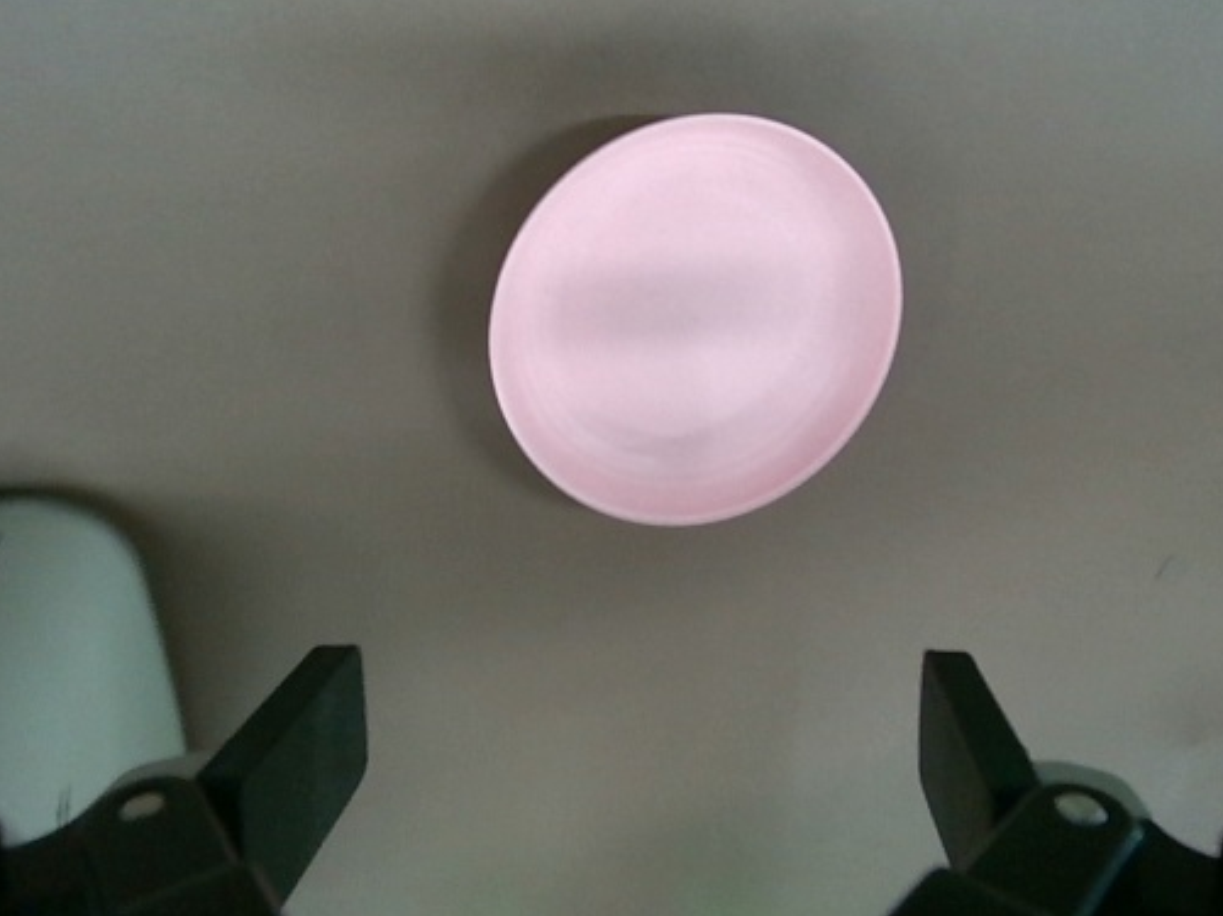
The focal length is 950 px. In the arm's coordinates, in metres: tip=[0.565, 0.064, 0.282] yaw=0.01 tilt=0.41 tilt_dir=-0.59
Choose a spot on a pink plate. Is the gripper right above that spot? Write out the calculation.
Pink plate: at (696, 316)
Going straight down, the gripper lands at: (461, 304)
Gap right in the picture ≈ 0.110 m
Gap up in the picture ≈ -0.016 m
Picture right, in the arm's axes = (cos(yaw), sin(yaw)) = (cos(0.01), sin(0.01)) = (1.000, 0.010)
Picture up, in the arm's axes = (-sin(yaw), cos(yaw)) = (-0.010, 1.000)
Move = gap right * picture right + gap up * picture up = 0.110 * (1.000, 0.010) + (-0.016) * (-0.010, 1.000) = (0.110, -0.015) m
Target = tip + move = (0.565, 0.064) + (0.110, -0.015) = (0.675, 0.049) m
Distance to move = sqrt(0.110^2 + (-0.015)^2) = 0.111 m
Lined up (within 0.02 m)? 0.111 >= 0.02, so no
